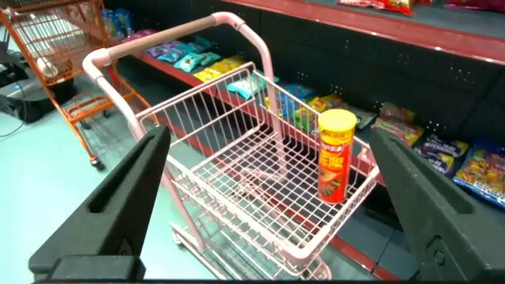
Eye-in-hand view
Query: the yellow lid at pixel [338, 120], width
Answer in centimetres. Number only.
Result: 6.8
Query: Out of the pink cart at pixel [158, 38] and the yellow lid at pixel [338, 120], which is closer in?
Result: yellow lid
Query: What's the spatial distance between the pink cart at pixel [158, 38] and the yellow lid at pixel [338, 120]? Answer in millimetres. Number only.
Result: 452
